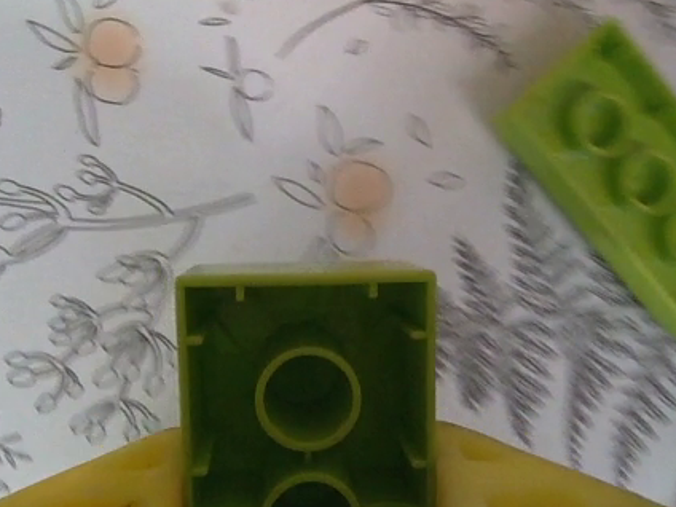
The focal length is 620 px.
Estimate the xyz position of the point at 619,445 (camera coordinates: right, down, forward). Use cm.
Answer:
(6.3, 4.3, 14.4)

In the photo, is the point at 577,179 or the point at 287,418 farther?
the point at 577,179

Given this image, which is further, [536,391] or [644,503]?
[536,391]

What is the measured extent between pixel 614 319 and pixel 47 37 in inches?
5.33

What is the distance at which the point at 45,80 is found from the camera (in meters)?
0.117

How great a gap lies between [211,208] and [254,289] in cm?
4.4

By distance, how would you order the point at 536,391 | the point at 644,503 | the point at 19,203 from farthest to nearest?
1. the point at 536,391
2. the point at 19,203
3. the point at 644,503

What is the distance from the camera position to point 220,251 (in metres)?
0.125

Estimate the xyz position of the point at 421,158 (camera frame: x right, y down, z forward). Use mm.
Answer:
(18, -20, 134)

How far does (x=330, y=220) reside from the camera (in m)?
0.130

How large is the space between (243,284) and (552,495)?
0.044 metres

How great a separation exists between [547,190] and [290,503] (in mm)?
89

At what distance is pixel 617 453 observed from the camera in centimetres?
14.4

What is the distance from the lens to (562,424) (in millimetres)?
141

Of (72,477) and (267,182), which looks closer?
(72,477)

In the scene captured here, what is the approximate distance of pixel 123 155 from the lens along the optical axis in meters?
0.120

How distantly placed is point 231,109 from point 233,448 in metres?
0.069

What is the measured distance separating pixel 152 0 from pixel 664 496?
0.156 meters

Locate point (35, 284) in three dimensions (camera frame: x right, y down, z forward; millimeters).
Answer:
(-59, 6, 117)

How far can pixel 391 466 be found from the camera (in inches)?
3.45

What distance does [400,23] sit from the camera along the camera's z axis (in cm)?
13.3

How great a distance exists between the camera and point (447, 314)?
135mm

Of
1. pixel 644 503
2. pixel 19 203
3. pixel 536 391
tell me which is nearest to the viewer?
pixel 644 503
